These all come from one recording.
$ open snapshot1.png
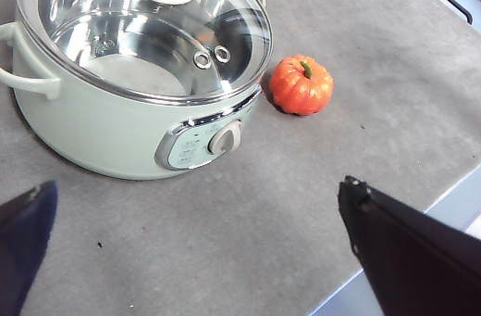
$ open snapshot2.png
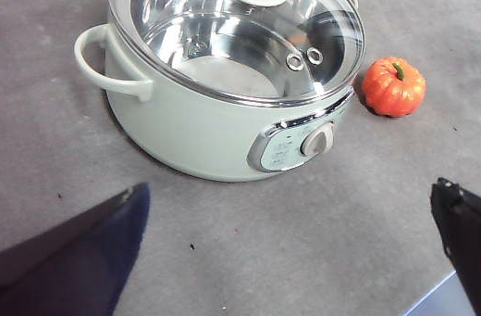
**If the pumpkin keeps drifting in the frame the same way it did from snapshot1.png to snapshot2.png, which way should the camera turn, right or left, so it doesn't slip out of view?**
right

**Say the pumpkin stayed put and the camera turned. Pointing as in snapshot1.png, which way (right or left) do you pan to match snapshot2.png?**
left

